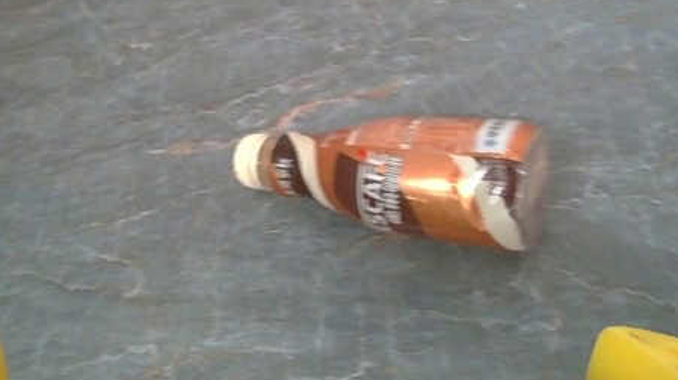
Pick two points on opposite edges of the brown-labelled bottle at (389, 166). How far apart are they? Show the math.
Real size ≈ 5.4 cm
Edges: (380, 230), (396, 118)
Apparent size = √((396 - 380)² + (230 - 118)²) = 113 px
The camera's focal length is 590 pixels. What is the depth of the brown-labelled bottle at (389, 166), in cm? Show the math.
Depth = focal length · real size / apparent size = 590 · 5.4 / 113 = 28.2 cm
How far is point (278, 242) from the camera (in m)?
0.331
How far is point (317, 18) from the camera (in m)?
0.437
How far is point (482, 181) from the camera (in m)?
0.248
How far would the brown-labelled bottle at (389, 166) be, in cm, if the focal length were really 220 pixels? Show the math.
Depth = focal length · real size / apparent size = 220 · 5.4 / 113 = 10.5 cm
